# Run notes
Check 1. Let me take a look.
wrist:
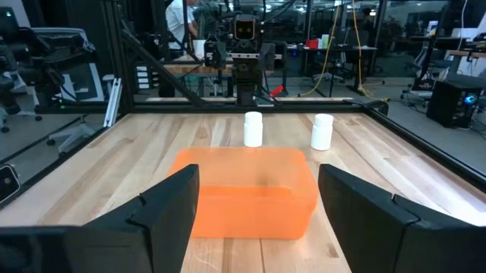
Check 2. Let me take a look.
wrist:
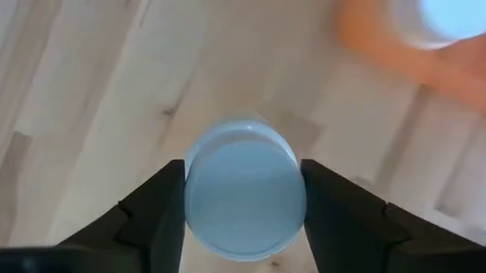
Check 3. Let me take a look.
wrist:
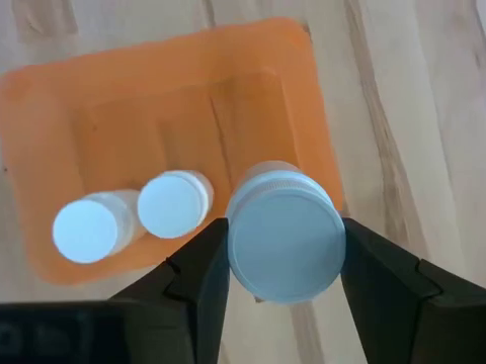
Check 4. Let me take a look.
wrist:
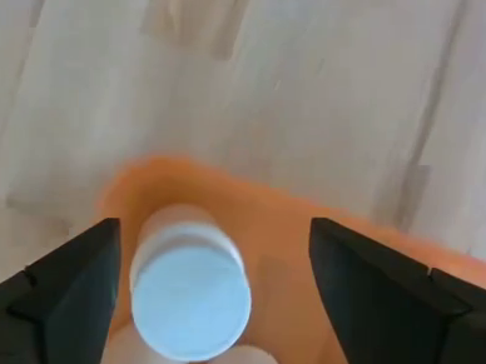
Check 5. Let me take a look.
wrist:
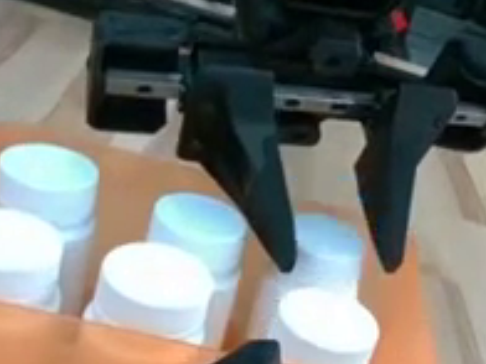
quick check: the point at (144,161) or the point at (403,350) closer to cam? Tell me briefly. Should be the point at (403,350).
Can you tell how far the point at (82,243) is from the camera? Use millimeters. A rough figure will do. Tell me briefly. Close to 306 mm.
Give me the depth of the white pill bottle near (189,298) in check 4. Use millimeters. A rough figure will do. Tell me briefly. 117 mm, roughly.
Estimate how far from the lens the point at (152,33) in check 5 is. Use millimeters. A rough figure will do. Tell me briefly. Close to 309 mm.
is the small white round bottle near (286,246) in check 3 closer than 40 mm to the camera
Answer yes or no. no
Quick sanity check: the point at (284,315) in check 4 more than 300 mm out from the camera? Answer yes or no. no
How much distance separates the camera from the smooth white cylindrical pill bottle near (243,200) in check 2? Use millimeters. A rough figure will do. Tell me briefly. Close to 98 mm.
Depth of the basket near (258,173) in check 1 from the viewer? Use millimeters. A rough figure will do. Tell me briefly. Maybe 395 mm.
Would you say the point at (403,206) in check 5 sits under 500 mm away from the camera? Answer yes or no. yes
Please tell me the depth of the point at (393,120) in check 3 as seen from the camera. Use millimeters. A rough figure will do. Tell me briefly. 259 mm from the camera.
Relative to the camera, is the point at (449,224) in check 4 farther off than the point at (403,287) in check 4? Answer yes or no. yes
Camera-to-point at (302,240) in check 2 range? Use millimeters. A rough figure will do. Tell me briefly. Roughly 231 mm from the viewpoint.
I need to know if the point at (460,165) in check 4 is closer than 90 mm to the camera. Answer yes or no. no
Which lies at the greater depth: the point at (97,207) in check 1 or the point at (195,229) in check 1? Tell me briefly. The point at (97,207) in check 1, by depth.
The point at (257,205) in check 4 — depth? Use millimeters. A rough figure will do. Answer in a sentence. The camera is 194 mm from the point at (257,205) in check 4.
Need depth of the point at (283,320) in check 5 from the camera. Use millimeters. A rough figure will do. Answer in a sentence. The depth is 250 mm.
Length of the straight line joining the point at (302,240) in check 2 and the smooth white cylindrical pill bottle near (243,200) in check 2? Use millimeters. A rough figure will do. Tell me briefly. Estimated: 147 mm.
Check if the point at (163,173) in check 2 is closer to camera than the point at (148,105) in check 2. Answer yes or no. yes
